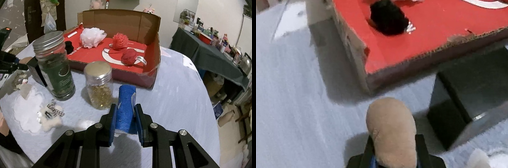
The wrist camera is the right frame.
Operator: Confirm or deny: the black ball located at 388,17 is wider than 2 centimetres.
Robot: yes
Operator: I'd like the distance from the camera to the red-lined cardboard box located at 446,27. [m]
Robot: Depth: 0.24 metres.
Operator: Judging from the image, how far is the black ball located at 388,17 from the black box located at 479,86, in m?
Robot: The distance is about 0.14 metres.
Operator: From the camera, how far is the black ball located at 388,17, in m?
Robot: 0.22 metres or so.
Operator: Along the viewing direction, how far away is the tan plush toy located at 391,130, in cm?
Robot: Around 10 centimetres.
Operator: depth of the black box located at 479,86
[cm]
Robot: Estimated at 12 centimetres.
